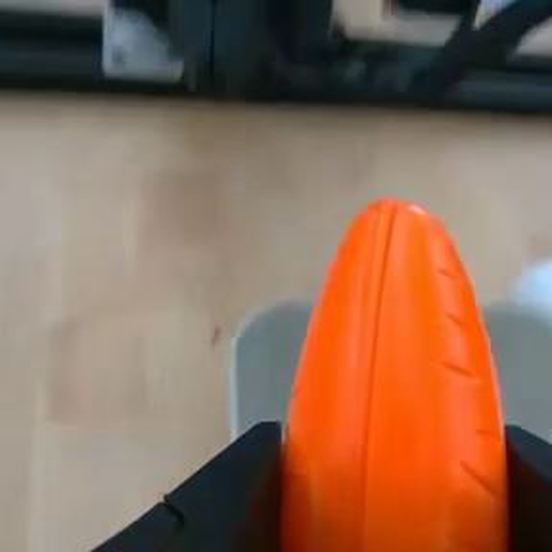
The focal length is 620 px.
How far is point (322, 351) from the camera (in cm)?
9.5
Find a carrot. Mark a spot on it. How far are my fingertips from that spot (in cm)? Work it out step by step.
Where the fingertips would meet: at (400, 459), depth ≈ 11.0 cm
Carrot: at (395, 468), depth ≈ 8.6 cm
Forward = object depth − fingertip depth = 8.6 − 11.0 = -2.4 cm
Right of the fingertips ≈ -0.3 cm
Down from the fingertips ≈ -0.3 cm
Straight-line distance = √(forward² + right² + down²) = √((-2.4)² + (-0.3)² + (-0.3)²) = 2.4 cm
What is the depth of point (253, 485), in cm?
8.1
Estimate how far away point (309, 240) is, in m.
0.360
